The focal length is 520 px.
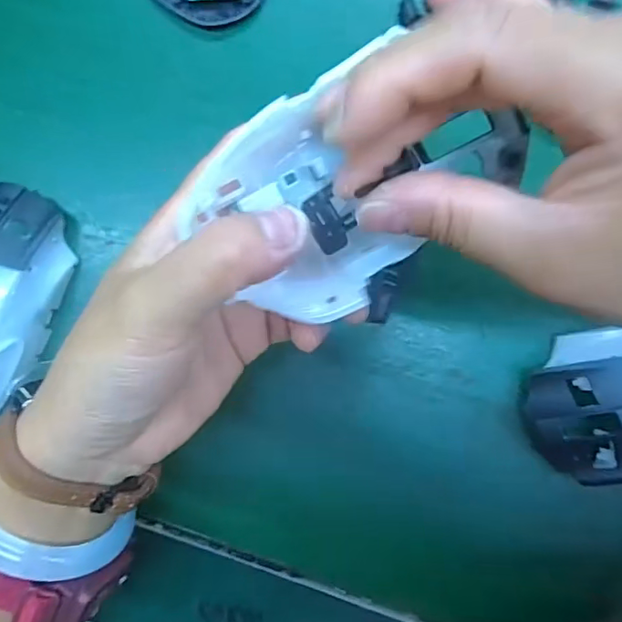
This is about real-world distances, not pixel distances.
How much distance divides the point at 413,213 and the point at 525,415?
16.4 cm

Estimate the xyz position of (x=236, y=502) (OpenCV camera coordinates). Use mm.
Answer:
(-40, 97, 273)

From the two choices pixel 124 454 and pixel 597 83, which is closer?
pixel 597 83

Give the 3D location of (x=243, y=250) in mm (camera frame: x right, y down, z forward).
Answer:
(-19, -17, 137)

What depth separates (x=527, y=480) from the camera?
26.7cm

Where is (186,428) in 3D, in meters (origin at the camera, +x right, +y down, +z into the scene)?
(-0.046, 0.042, 0.189)

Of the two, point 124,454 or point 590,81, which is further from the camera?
point 124,454

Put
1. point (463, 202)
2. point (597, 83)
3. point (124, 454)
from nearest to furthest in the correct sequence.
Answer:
point (597, 83), point (463, 202), point (124, 454)

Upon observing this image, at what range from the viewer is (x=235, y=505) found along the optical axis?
0.895ft

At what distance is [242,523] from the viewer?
0.891ft

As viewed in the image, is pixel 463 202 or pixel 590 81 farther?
pixel 463 202

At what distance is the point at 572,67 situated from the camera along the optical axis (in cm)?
10.5

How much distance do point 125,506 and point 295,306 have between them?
0.309 feet

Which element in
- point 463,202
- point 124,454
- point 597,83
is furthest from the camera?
point 124,454

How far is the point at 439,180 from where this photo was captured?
142mm

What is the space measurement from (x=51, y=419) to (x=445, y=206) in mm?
134

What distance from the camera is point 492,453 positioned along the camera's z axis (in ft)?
0.895

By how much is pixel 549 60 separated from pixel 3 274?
0.235m

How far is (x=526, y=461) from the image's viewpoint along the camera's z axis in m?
0.268

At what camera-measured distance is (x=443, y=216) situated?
143 millimetres

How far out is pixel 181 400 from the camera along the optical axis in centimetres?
18.7

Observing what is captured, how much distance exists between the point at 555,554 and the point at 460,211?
0.643ft

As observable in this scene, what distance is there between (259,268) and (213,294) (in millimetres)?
14
